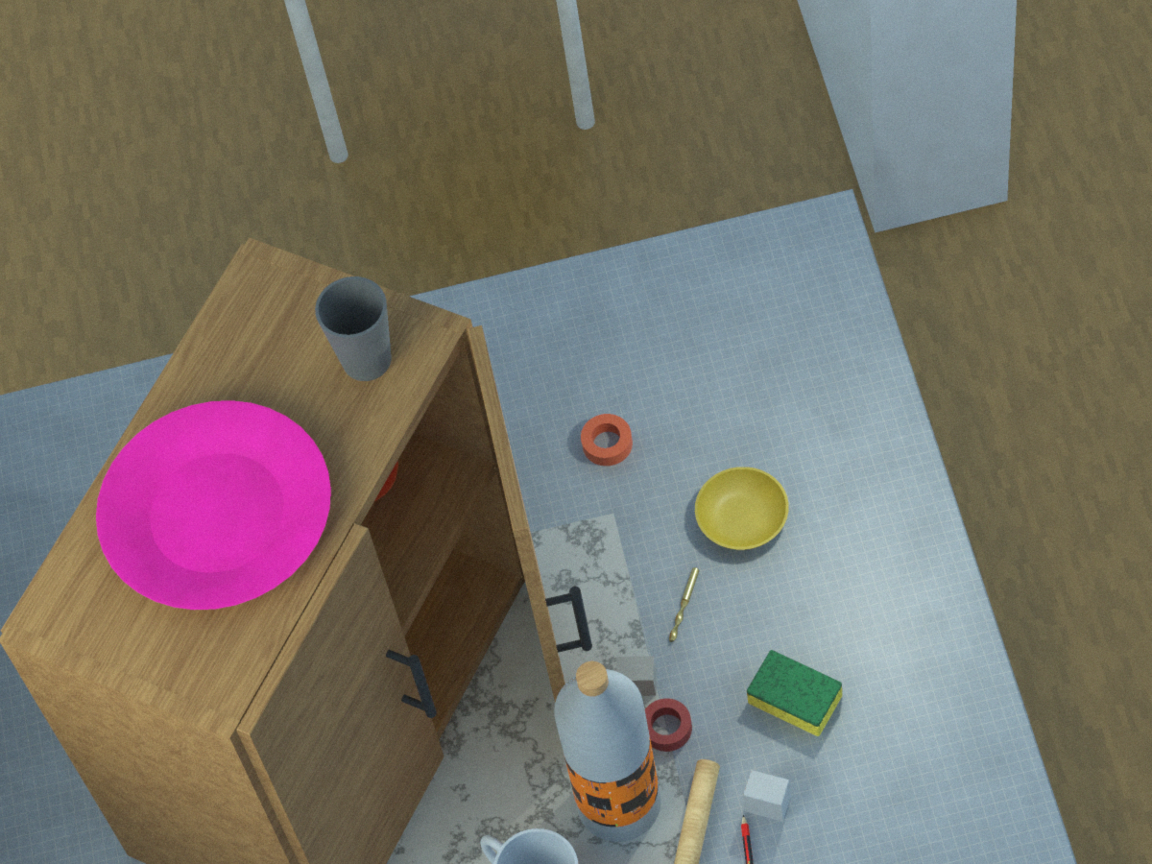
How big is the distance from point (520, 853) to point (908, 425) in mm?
671

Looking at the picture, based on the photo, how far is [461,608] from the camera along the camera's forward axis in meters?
3.26

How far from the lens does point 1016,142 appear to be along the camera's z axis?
448.5cm

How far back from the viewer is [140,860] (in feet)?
10.39

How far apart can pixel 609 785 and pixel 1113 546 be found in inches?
53.14

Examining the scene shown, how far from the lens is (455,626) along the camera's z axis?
127.99 inches

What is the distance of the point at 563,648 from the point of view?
3.01m

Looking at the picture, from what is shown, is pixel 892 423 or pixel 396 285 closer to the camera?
pixel 892 423

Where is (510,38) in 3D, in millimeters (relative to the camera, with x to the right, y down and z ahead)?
(-102, -610, 4674)

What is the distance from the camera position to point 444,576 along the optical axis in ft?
10.77

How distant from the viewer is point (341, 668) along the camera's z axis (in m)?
2.81

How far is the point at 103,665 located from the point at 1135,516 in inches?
74.16

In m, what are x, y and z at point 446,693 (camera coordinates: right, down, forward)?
(-0.138, 0.279, 3.212)

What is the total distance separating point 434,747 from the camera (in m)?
3.15

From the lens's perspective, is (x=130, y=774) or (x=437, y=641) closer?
(x=130, y=774)

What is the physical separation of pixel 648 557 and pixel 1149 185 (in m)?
1.45

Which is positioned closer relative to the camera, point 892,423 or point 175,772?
point 175,772
